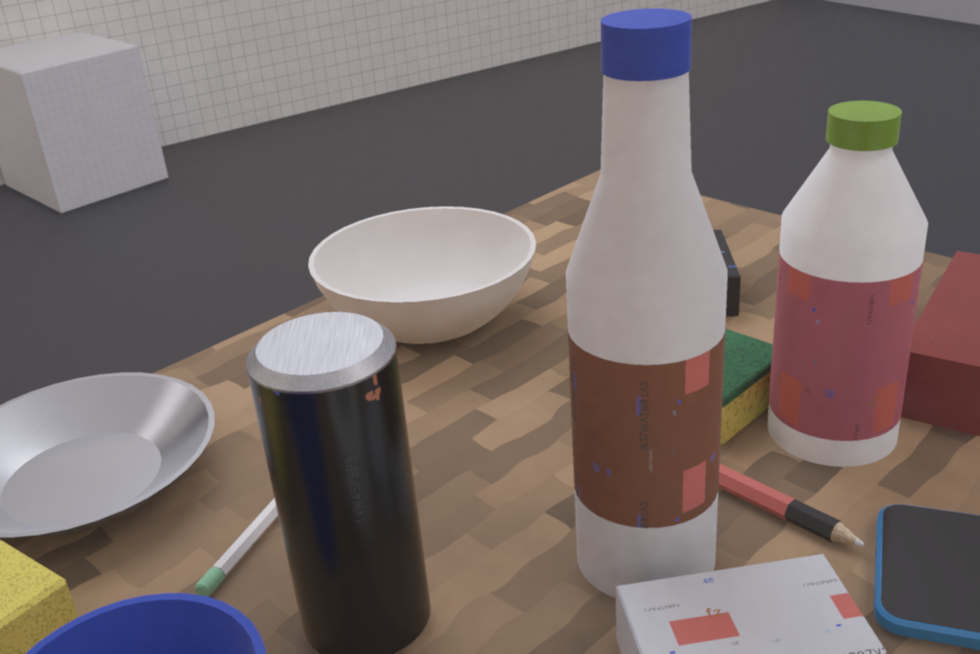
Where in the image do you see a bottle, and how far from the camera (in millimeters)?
(847, 295), 453 millimeters

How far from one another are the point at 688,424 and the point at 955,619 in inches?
5.09

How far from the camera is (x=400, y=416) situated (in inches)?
14.60

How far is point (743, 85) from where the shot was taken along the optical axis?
322.2 cm

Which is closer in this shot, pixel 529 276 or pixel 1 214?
pixel 529 276

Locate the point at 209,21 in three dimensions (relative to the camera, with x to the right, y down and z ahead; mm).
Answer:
(-829, -903, 3036)

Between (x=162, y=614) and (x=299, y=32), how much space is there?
10.089 feet

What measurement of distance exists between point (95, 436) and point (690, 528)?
0.332 meters

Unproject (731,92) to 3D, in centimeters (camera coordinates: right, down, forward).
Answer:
(74.4, -72.3, 316.6)

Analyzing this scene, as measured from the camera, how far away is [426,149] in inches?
113.84

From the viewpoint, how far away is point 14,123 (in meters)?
2.637

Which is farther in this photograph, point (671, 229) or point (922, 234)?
point (922, 234)

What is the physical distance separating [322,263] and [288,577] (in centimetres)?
24.6

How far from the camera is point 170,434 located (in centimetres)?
54.8

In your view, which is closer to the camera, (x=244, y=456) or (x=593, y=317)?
(x=593, y=317)

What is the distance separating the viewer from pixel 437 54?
3497 mm

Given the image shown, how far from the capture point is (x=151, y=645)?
1.117ft

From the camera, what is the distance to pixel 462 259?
693 mm
